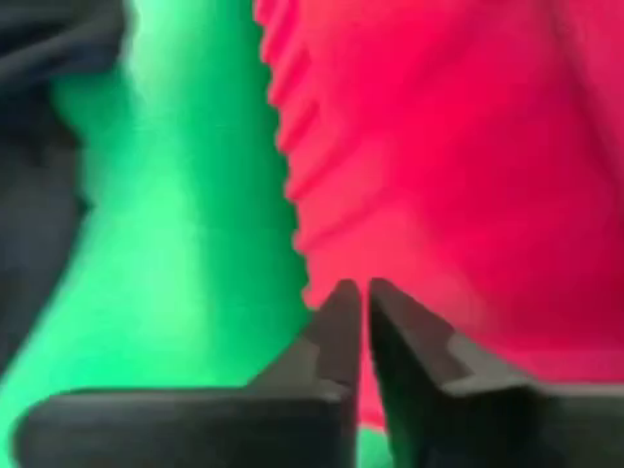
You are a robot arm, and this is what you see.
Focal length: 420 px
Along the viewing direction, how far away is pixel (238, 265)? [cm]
24.6
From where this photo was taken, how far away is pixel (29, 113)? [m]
0.221
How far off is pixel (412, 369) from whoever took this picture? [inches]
2.6
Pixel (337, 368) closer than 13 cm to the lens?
Yes
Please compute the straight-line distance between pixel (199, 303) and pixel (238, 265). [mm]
31
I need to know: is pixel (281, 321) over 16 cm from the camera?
Yes
